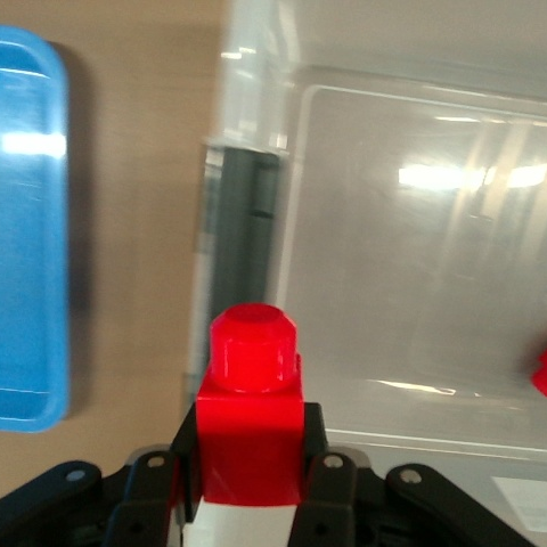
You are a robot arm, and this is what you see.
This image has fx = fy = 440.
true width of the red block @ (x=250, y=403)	3 cm
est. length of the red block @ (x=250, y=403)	6 cm
